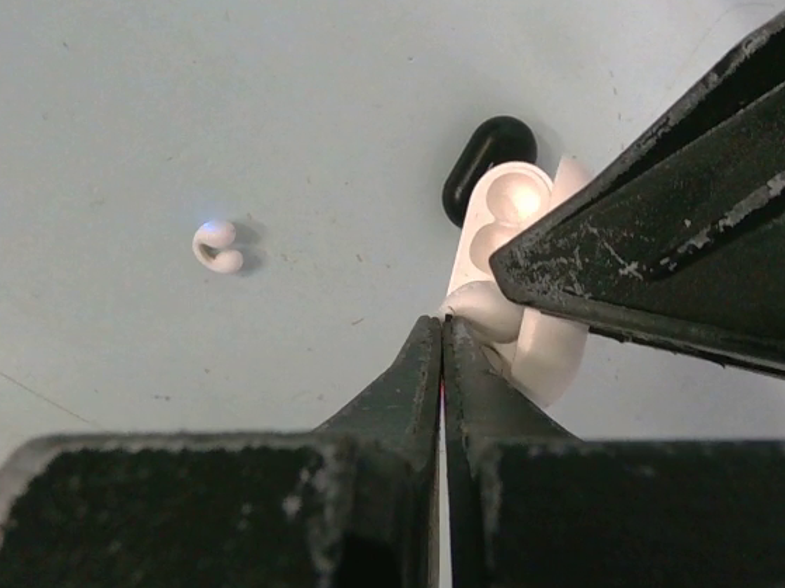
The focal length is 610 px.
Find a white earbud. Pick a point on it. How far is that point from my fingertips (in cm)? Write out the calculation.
Where the fingertips would meet: pixel (442, 328), depth ≈ 14.9 cm
White earbud: pixel (214, 236), depth ≈ 30.1 cm
Ahead = object depth − fingertip depth = 30.1 − 14.9 = 15.2 cm
Right of the fingertips ≈ -11.5 cm
Down from the fingertips ≈ -2.9 cm
Distance = √(ahead² + right² + down²) = √(15.2² + (-11.5)² + (-2.9)²) = 19.3 cm
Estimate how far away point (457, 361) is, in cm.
10.9
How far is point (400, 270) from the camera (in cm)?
34.7
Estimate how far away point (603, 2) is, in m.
0.348
